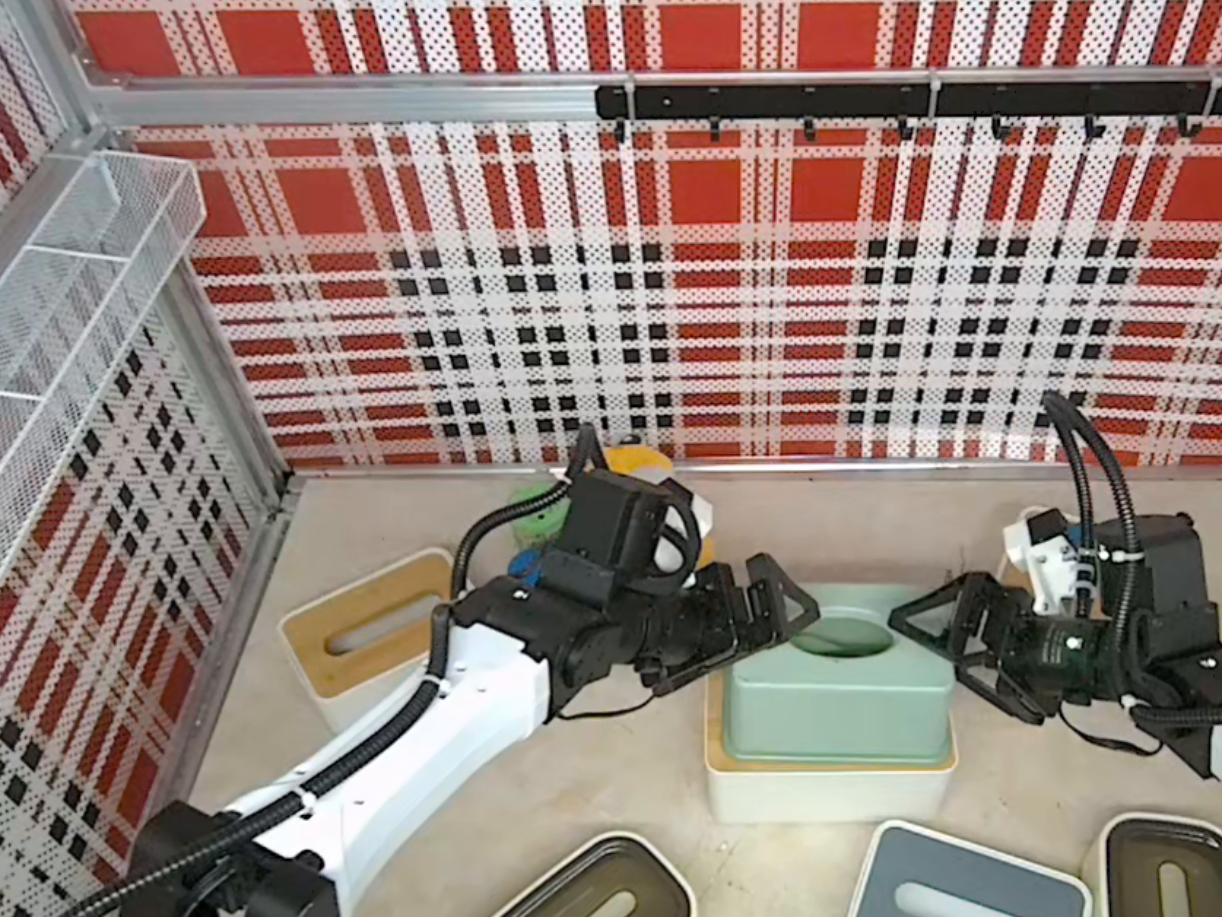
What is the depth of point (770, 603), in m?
0.739
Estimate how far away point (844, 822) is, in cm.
96.5
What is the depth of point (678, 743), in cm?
102.4
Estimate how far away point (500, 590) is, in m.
0.634
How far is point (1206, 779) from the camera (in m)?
0.629
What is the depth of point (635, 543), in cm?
67.8
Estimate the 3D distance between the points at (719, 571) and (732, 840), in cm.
31.0
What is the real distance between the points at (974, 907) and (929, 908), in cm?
3.6
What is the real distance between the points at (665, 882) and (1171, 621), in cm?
43.2
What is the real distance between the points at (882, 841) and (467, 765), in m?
0.433
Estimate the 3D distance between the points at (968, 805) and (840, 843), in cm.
12.6
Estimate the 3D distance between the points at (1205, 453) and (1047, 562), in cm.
57.7
